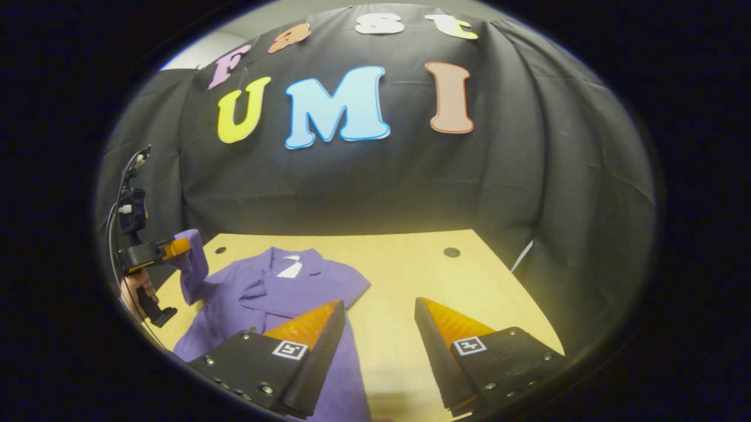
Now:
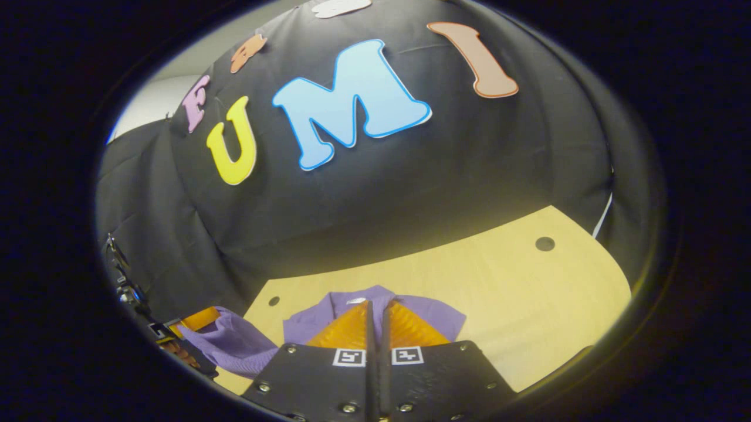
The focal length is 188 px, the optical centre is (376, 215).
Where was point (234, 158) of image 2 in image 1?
[237, 122]
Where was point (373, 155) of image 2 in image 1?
[339, 151]
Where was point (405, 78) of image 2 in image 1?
[383, 103]
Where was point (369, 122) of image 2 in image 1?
[345, 127]
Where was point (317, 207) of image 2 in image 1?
[284, 179]
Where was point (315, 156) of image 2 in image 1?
[299, 140]
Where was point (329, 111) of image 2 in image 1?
[322, 111]
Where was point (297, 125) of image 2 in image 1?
[296, 113]
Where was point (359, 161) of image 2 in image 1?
[328, 153]
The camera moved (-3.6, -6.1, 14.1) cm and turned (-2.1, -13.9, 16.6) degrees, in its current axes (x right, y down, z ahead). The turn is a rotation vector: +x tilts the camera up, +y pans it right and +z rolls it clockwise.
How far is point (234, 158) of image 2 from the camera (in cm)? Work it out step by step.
In image 1: (237, 122)
Lens distortion: too large to triangulate
Depth ≈ 47.7 cm
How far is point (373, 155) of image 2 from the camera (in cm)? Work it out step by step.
In image 1: (339, 151)
Lens distortion: too large to triangulate
Depth ≈ 39.4 cm
